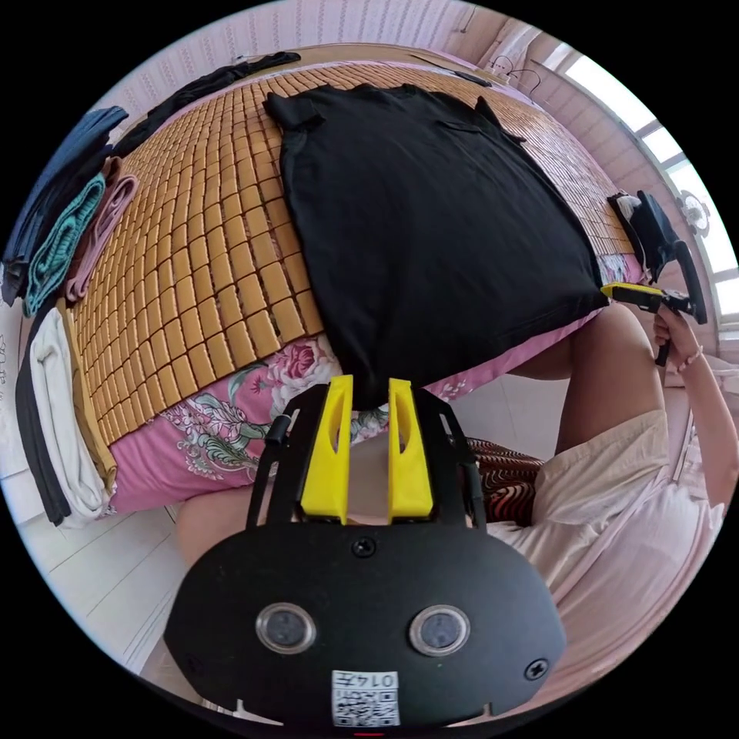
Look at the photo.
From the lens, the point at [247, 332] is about 7.6 inches away.
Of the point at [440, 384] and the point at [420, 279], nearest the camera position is the point at [420, 279].
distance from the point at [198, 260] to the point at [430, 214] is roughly 11.1 inches
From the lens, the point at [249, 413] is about 7.9 inches away.
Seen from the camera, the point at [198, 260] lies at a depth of 7.3 inches.
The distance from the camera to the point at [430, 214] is 8.1 inches.
